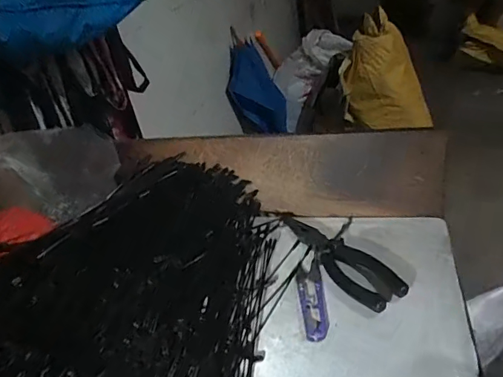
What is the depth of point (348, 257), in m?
0.46
